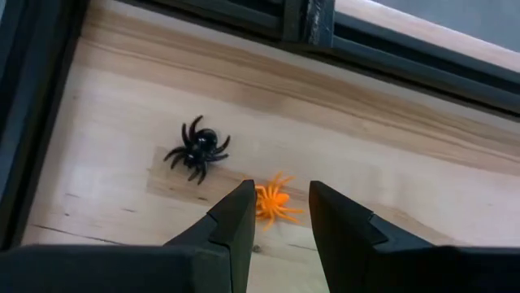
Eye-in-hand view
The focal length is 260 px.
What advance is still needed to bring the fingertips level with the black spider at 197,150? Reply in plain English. About 3.0 centimeters.
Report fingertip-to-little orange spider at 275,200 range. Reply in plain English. 3.4 centimeters, roughly.
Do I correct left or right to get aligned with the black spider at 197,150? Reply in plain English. Left for the black spider at 197,150.
